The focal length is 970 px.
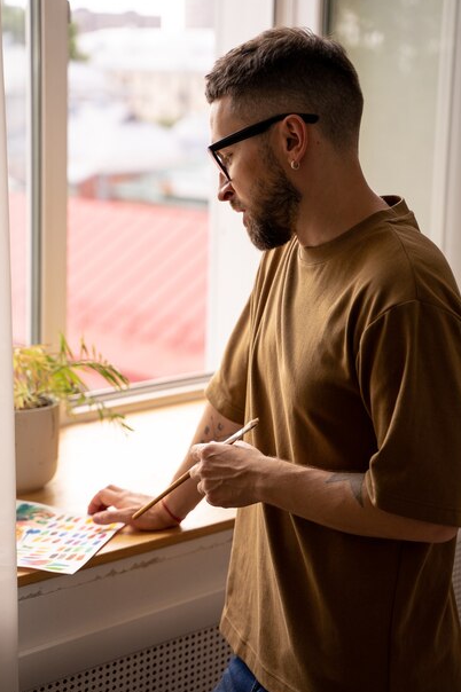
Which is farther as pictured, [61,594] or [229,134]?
[61,594]

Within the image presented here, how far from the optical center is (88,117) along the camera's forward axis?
422 cm

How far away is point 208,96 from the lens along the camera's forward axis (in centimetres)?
147

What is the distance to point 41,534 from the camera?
69.1 inches

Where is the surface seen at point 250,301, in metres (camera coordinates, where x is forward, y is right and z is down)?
(1.65, 0.03, -0.08)

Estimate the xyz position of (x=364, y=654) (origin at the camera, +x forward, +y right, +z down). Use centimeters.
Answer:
(139, 19, 44)

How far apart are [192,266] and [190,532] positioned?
651 cm

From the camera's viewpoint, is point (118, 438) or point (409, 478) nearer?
point (409, 478)

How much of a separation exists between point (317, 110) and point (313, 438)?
470mm

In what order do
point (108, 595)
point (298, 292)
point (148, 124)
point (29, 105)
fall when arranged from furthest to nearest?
point (148, 124) > point (29, 105) > point (108, 595) > point (298, 292)

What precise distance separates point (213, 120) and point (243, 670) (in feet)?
2.84

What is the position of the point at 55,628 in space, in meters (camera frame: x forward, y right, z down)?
(1.69, -0.30, 0.49)

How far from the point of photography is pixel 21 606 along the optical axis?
1.64 metres

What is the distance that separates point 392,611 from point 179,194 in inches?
245

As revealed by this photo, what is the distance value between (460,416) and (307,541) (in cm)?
32

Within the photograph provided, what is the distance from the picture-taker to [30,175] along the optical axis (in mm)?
2238

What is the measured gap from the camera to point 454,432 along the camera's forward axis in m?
1.25

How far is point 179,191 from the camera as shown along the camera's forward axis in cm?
739

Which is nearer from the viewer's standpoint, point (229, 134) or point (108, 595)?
point (229, 134)

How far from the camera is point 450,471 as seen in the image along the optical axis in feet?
4.11

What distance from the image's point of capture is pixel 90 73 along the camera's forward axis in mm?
3374

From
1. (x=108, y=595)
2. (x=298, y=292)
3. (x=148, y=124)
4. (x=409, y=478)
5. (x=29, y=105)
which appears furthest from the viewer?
(x=148, y=124)

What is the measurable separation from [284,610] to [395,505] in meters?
0.30
